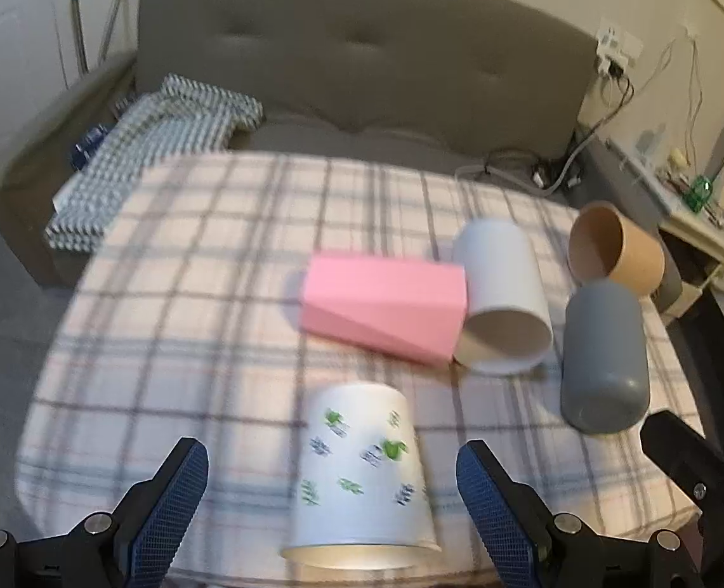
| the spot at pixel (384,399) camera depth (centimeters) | 18.1 |
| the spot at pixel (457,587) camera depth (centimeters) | 17.3 |
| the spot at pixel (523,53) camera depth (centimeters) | 76.0 |
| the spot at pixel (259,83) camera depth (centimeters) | 82.5 |
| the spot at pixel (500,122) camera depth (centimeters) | 88.6 |
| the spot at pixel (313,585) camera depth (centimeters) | 15.8 |
